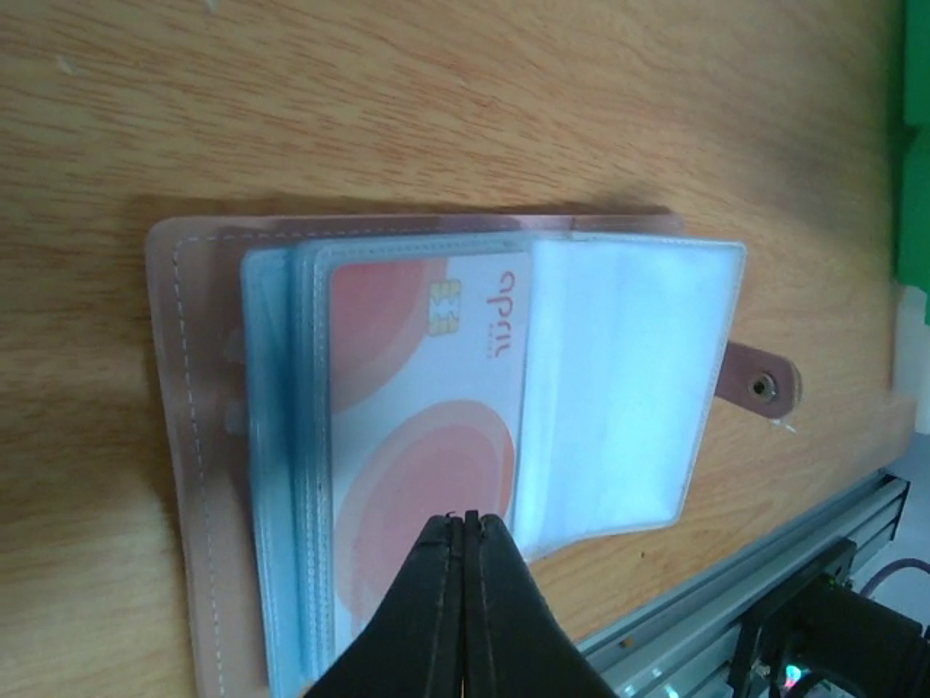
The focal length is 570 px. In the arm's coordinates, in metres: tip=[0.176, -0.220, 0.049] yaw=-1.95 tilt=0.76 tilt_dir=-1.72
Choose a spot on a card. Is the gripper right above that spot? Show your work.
Card: at (427, 330)
Where the gripper would land: (372, 482)
Gap right in the picture ≈ 0.014 m
Gap up in the picture ≈ 0.029 m
Picture right, in the arm's axes = (cos(yaw), sin(yaw)) = (cos(-1.95), sin(-1.95)) = (-0.370, -0.929)
Picture up, in the arm's axes = (-sin(yaw), cos(yaw)) = (0.929, -0.370)
Move = gap right * picture right + gap up * picture up = 0.014 * (-0.370, -0.929) + 0.029 * (0.929, -0.370) = (0.022, -0.024) m
Goal = tip + move = (0.176, -0.220) + (0.022, -0.024) = (0.198, -0.244) m
Length of the move = sqrt(0.022^2 + (-0.024)^2) = 0.033 m
Lined up (within 0.02 m)? 0.033 >= 0.02, so no
